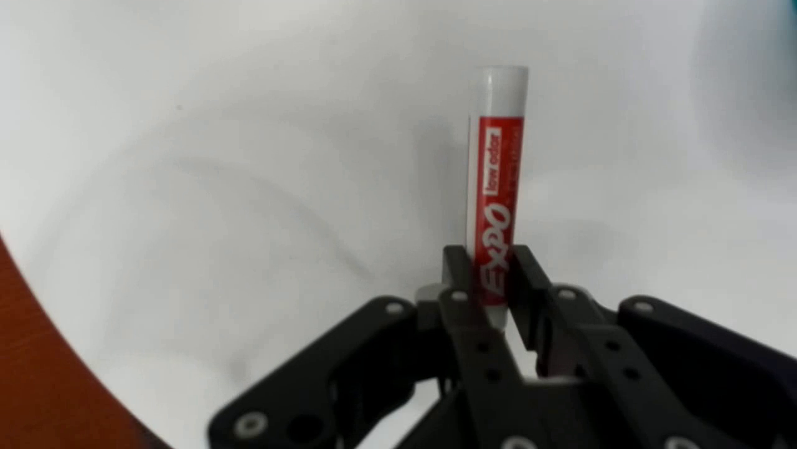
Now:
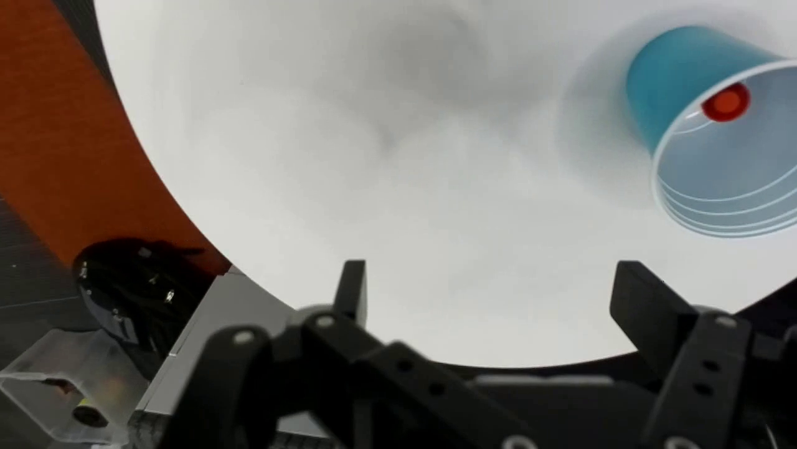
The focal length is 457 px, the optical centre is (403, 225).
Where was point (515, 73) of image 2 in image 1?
[623, 31]
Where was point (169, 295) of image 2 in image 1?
out of view
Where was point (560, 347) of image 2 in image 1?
out of view
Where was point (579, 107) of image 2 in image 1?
[722, 73]
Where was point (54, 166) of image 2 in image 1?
out of view
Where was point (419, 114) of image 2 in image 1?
hidden
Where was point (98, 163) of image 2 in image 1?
[17, 366]
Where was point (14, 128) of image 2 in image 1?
out of view
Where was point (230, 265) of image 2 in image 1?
out of view
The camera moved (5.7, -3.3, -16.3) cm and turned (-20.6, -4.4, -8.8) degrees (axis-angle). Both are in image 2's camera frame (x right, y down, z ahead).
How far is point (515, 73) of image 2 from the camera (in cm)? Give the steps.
Match in image 1: (623, 31)
Lens distortion: small
Corrected for the turn = (623, 31) rotated by (20.6, 4.4, 8.8) degrees = (785, -171)
Parallax in x = 785 − 515 = 270 px
Pixels from centre = 785 − 403 = 382 px
Depth = (focal length × move right − pixels from centre × move ahead) / parallax = (457 × 5.7 − 382 × (-16.3)) / 270 = (2604.9 − (-6226.6)) / 270 = 8831.5 / 270 = 32.7 cm
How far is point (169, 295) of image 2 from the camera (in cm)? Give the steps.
Match in image 1: out of view, so can't triangulate
Depth ≈ 152.4 cm
